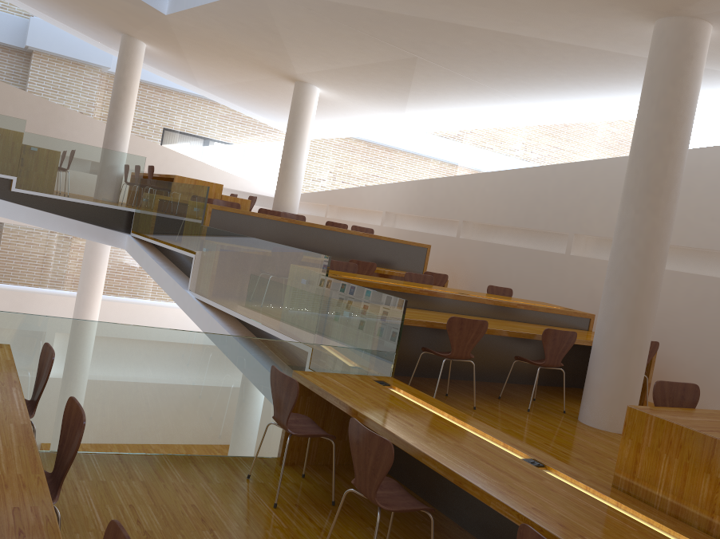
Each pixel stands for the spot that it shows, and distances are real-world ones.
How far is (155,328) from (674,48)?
14.3ft

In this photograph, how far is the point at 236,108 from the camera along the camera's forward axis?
15555mm

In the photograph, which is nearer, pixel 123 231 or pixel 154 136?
pixel 123 231

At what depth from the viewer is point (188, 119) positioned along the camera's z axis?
49.5ft

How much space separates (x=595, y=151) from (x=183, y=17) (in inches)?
232

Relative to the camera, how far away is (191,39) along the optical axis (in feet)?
36.2

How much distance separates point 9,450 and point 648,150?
4.84 meters

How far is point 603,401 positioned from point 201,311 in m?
4.25

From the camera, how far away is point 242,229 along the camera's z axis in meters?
8.38

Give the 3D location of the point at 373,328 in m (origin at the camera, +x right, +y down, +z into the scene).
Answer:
(0.10, 0.43, 5.16)

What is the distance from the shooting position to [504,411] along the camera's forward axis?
558cm

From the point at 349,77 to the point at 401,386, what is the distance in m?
6.78

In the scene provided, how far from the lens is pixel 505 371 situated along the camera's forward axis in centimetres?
685

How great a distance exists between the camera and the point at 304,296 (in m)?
6.04

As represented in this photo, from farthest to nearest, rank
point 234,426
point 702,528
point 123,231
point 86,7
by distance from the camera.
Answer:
point 86,7 > point 123,231 > point 234,426 > point 702,528

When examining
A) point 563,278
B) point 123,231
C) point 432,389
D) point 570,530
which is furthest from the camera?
point 123,231

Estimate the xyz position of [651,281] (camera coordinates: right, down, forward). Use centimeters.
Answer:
(226, 10, 547)

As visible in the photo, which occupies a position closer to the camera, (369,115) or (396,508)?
(396,508)

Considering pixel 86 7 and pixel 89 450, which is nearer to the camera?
pixel 89 450

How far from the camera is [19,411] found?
2814 mm

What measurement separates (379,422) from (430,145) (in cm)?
852

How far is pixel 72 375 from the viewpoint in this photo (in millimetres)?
4047

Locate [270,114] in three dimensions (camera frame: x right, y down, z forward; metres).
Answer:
(-1.94, -3.35, 15.21)
